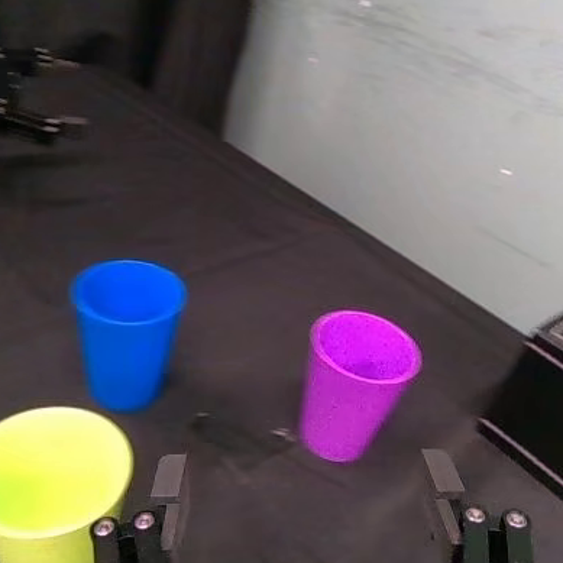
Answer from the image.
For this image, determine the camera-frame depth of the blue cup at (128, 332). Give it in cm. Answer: Depth: 31.6 centimeters.
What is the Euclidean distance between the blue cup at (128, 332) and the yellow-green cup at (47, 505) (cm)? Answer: The distance is about 9.6 centimeters.
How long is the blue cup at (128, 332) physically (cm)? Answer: Estimated 9.7 centimeters.
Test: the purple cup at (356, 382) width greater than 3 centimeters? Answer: Yes
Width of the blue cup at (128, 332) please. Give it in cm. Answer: Looks like 5.6 centimeters.
